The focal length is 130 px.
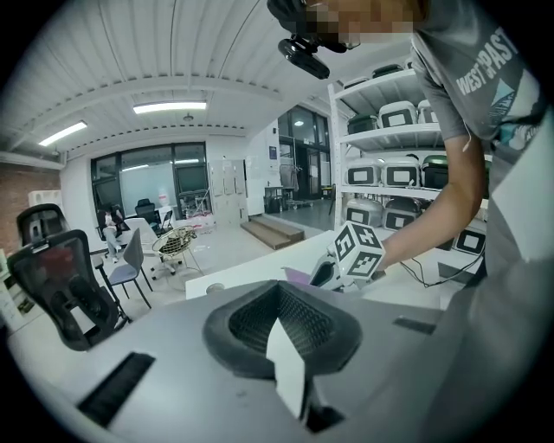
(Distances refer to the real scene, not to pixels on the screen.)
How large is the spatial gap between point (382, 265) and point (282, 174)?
4.864m

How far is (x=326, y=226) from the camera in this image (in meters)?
2.337

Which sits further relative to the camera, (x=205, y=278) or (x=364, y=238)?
(x=205, y=278)

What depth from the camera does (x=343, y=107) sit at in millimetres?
3582

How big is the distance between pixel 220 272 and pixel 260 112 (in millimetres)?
3482

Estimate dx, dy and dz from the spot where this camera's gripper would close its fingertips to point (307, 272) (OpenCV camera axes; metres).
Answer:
(0.103, 0.133, 0.313)

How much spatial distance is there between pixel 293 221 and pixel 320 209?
1.509 meters

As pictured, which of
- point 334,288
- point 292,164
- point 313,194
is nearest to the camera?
point 334,288

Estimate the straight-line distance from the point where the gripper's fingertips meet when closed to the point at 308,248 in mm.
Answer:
504

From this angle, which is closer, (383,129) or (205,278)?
(205,278)

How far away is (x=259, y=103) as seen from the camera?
87.27 inches

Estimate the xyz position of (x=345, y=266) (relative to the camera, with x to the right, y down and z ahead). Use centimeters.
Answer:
(11.5, 8.0, 19.1)

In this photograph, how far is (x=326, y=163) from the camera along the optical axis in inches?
233.66

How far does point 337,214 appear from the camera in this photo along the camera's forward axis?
110.1cm

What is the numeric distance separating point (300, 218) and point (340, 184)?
1.987 meters

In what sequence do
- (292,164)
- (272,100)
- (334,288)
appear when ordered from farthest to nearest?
1. (292,164)
2. (272,100)
3. (334,288)

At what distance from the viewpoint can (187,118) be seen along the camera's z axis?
176.6cm

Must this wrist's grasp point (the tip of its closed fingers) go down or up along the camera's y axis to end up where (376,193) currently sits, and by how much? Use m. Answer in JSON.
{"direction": "up", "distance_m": 0.233}

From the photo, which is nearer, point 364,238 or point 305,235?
point 364,238

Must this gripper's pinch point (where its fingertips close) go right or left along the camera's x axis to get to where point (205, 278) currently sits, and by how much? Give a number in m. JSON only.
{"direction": "left", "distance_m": 0.253}

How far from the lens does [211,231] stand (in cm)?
324.2

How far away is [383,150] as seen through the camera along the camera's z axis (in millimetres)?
1040

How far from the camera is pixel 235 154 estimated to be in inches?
139.24

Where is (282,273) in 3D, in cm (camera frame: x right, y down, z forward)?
(2.4, 19.1, 42.4)

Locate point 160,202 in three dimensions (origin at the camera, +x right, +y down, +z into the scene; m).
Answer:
(-2.758, -0.368, 2.513)

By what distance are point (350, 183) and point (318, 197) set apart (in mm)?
5104

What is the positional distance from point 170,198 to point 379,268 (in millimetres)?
4234
